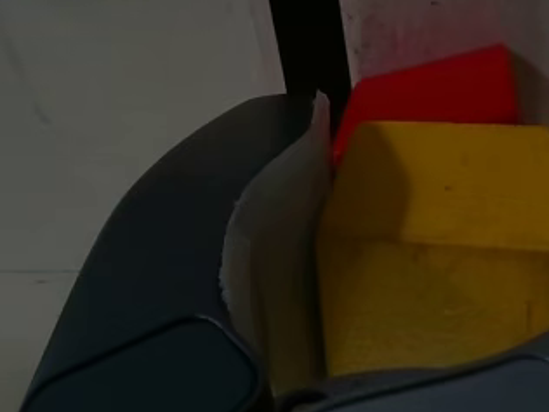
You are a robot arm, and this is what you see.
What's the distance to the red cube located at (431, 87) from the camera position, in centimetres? The camera is 16.2 cm from the red cube located at (431, 87).
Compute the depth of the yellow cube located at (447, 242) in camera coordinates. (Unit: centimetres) I'd say 10.7 cm.
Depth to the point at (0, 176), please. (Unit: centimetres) The depth is 22.7 cm.
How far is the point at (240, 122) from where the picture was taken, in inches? Close to 4.4 in.
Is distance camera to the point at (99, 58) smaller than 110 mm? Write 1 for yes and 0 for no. 0
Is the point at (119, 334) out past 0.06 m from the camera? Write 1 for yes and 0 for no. 1
